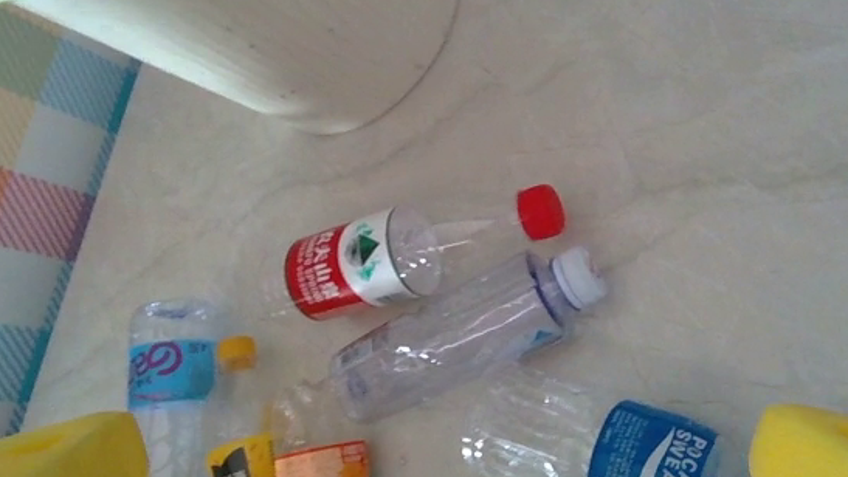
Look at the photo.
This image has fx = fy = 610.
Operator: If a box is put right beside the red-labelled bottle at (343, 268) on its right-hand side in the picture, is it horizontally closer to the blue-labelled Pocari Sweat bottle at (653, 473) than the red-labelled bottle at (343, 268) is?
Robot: yes
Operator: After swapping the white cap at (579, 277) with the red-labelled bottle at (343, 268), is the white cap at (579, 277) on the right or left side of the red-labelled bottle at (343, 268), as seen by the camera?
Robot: left
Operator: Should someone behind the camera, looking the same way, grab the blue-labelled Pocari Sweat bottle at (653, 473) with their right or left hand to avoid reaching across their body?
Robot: right
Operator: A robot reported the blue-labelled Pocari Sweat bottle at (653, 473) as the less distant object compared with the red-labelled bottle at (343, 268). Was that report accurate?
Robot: yes
